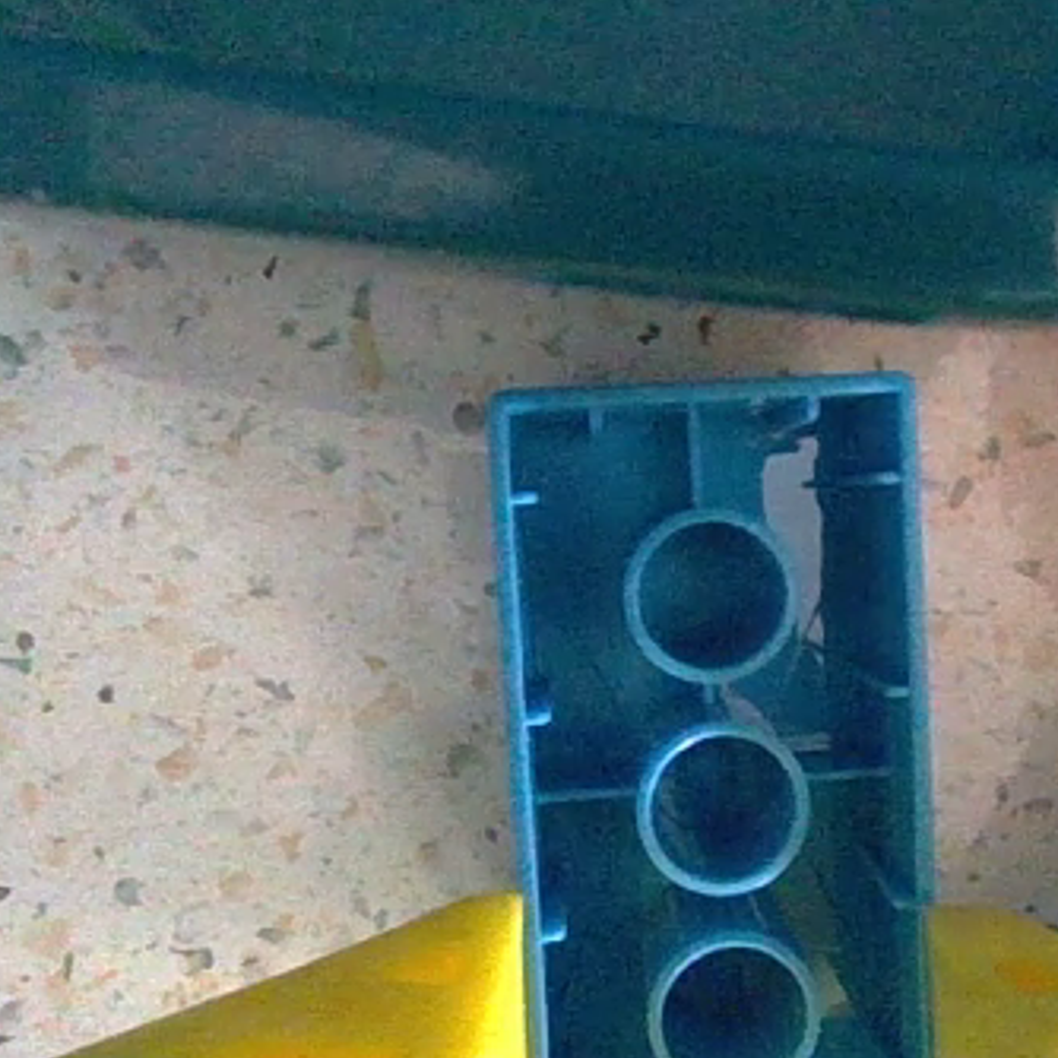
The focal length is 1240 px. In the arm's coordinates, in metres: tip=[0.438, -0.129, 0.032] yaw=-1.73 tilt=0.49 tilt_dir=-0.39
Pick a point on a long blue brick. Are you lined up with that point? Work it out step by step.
Long blue brick: pixel (714, 777)
Where the gripper would land: (725, 963)
Error right in the image ≈ 0.000 m
Error up in the image ≈ 0.012 m
Image right, in the arm's axes = (cos(yaw), sin(yaw)) = (cos(-1.73), sin(-1.73)) = (-0.159, -0.987)
Image up, in the arm's axes = (-sin(yaw), cos(yaw)) = (0.987, -0.159)
Move = error right × image right + error up × image up = 0.000 × (-0.159, -0.987) + 0.012 × (0.987, -0.159) = (0.012, -0.002) m
Target = tip + move = (0.438, -0.129) + (0.012, -0.002) = (0.450, -0.131) m
Length of the move = √(0.012² + (-0.002)²) = 0.012 m
Lined up (within 0.02 m)? 0.012 < 0.02, so yes
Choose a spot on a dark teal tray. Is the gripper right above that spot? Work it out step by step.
Dark teal tray: pixel (654, 178)
Where the gripper would land: (725, 963)
Error right in the image ≈ -0.008 m
Error up in the image ≈ 0.046 m
Image right, in the arm's axes = (cos(yaw), sin(yaw)) = (cos(-1.73), sin(-1.73)) = (-0.159, -0.987)
Image up, in the arm's axes = (-sin(yaw), cos(yaw)) = (0.987, -0.159)
Move = error right × image right + error up × image up = -0.008 × (-0.159, -0.987) + 0.046 × (0.987, -0.159) = (0.047, 0.001) m
Target = tip + move = (0.438, -0.129) + (0.047, 0.001) = (0.485, -0.128) m
Length of the move = √(0.047² + 0.001²) = 0.047 m
Lined up (within 0.02 m)? 0.047 ≥ 0.02, so no
